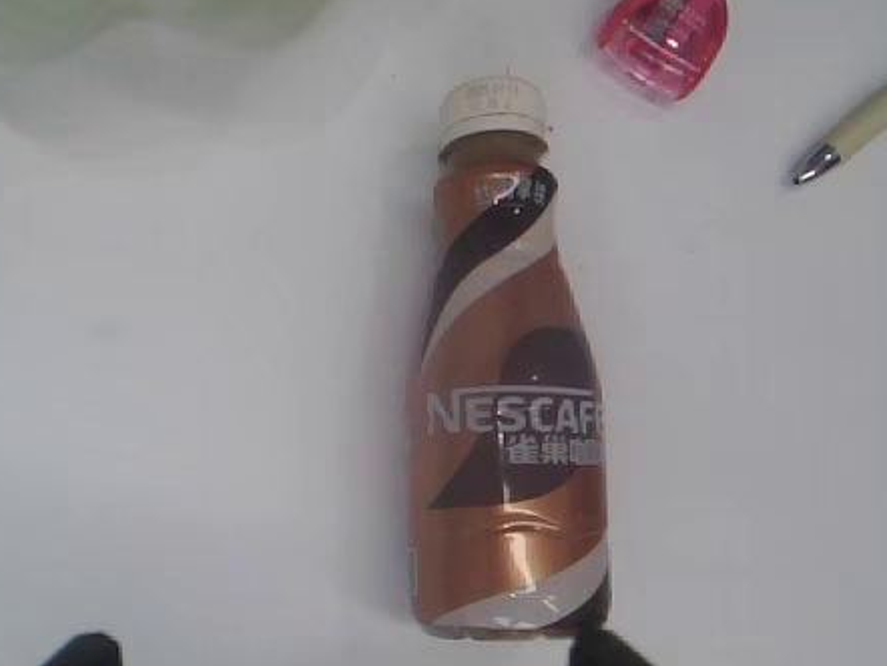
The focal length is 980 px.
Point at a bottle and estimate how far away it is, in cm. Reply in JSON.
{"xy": [510, 556], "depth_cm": 26.4}
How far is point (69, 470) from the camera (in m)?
0.302
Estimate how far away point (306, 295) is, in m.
0.318
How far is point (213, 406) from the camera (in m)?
0.311
